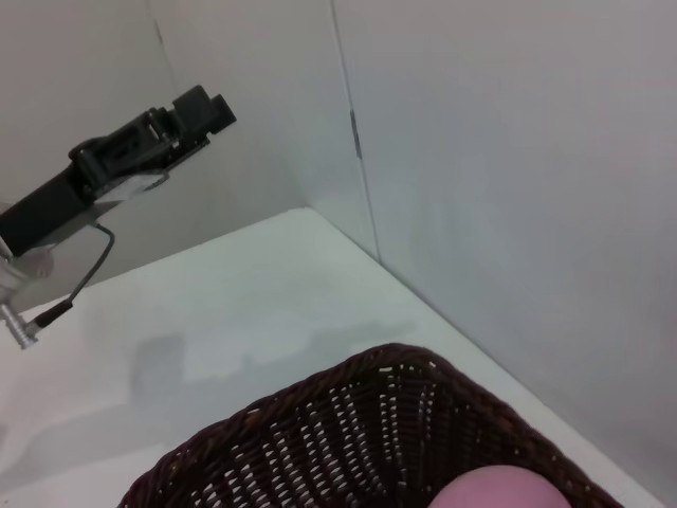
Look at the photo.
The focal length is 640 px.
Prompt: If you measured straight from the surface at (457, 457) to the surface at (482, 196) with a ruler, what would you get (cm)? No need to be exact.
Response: about 20cm

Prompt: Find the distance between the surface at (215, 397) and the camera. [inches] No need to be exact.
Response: about 26in

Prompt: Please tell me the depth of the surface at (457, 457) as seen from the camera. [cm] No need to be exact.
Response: about 47cm

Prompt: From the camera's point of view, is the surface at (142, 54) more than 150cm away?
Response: no

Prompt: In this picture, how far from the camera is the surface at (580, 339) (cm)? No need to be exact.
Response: about 48cm

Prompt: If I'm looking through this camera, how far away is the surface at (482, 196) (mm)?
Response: about 522mm

